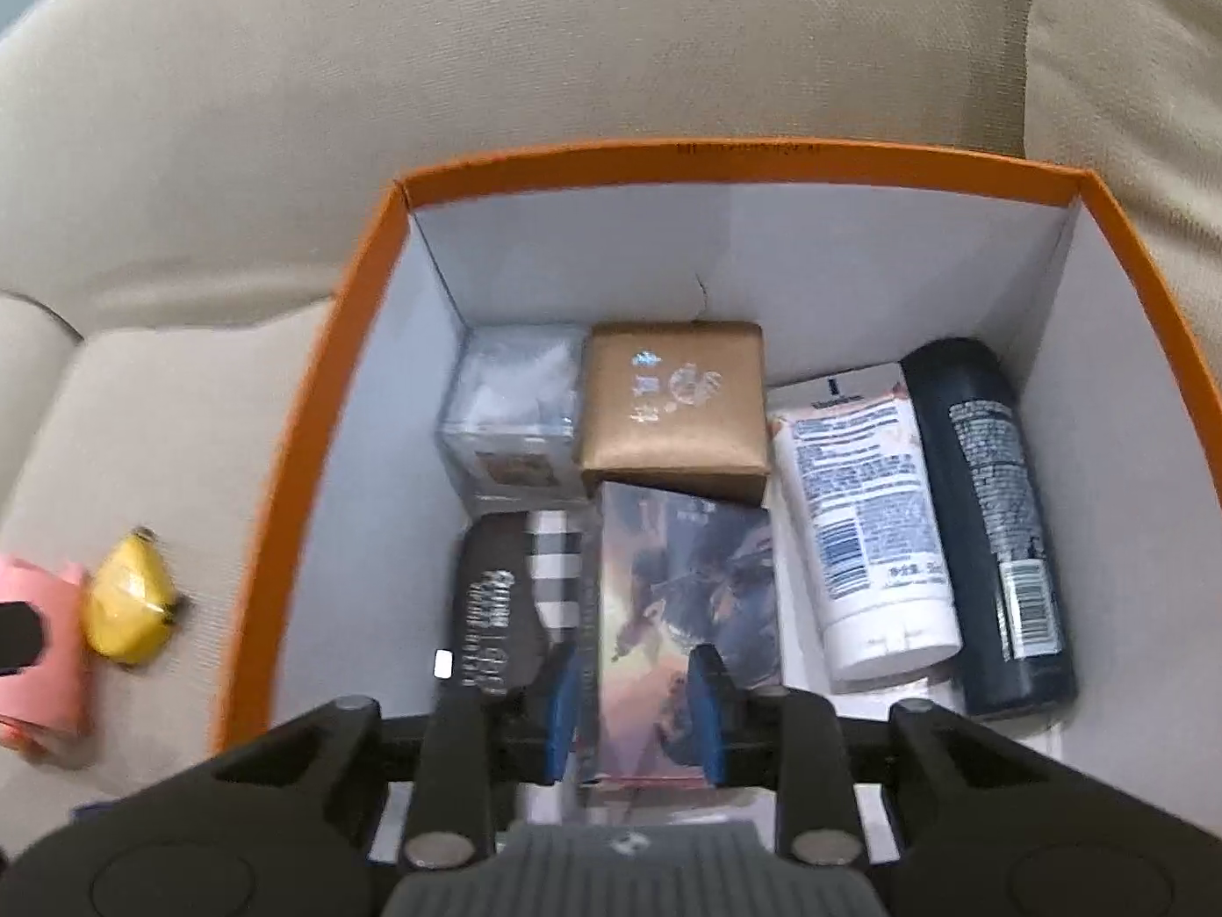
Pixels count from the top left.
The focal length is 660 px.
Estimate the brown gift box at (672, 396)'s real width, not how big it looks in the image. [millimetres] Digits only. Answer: 60
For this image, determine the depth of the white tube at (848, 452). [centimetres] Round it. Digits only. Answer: 22
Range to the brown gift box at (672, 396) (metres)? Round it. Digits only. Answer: 0.21
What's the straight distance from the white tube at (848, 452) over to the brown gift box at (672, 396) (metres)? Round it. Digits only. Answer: 0.07
